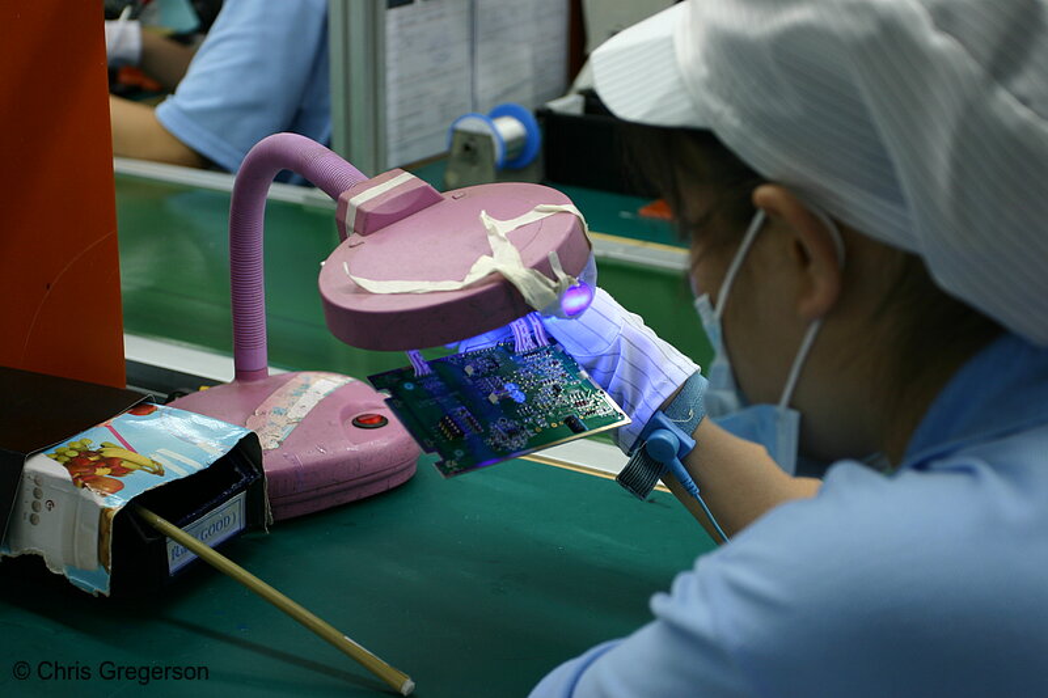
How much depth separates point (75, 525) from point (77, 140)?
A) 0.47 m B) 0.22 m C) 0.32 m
B) 0.22 m
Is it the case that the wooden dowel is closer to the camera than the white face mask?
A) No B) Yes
A) No
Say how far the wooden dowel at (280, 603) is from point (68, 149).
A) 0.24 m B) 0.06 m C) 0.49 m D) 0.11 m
C) 0.49 m
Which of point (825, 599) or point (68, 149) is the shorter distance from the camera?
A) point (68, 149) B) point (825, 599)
B) point (825, 599)
